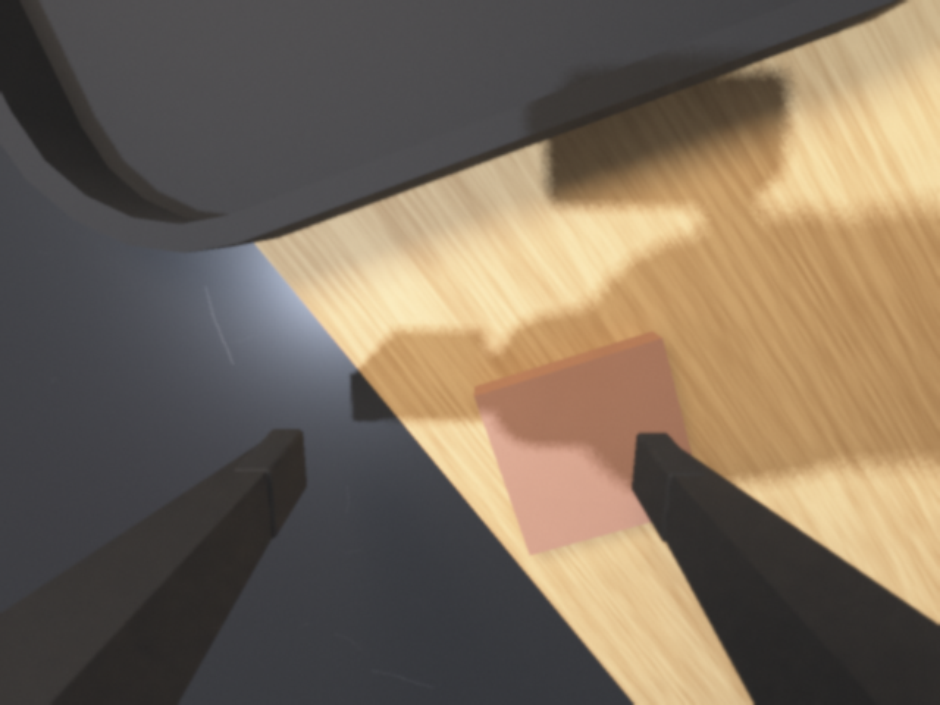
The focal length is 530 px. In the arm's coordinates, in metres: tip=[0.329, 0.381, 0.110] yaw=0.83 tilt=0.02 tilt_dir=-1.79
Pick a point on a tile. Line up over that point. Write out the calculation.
Tile: at (579, 438)
Spot straight below the gripper: (471, 404)
Gap right in the picture ≈ 0.032 m
Gap up in the picture ≈ -0.007 m
Picture right, in the arm's axes = (cos(yaw), sin(yaw)) = (cos(0.83), sin(0.83)) = (0.675, 0.738)
Picture up, in the arm's axes = (-sin(yaw), cos(yaw)) = (-0.738, 0.675)
Move = gap right × picture right + gap up × picture up = 0.032 × (0.675, 0.738) + (-0.007) × (-0.738, 0.675) = (0.027, 0.019) m
Target = tip + move = (0.329, 0.381) + (0.027, 0.019) = (0.356, 0.400) m
Length of the move = √(0.027² + 0.019²) = 0.033 m
Lined up already (within 0.02 m)? 0.033 ≥ 0.02, so no
